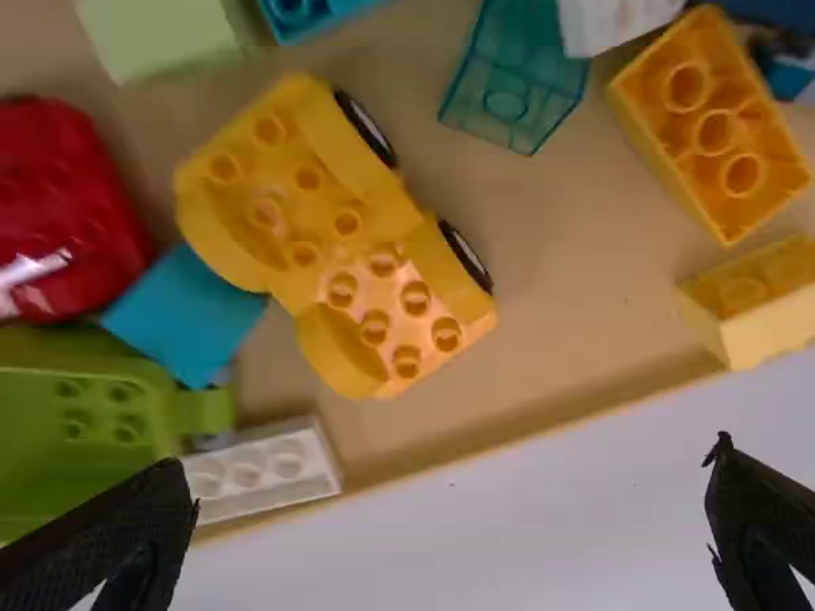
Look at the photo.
what's the forward distance to the yellow sloped brick at (774, 298) from the fingertips along the gripper's pointing direction
A rough figure will do.
about 77 millimeters
Are the gripper and the yellow sloped brick at (774, 298) aligned to within 50 millimeters? Yes or no?
no
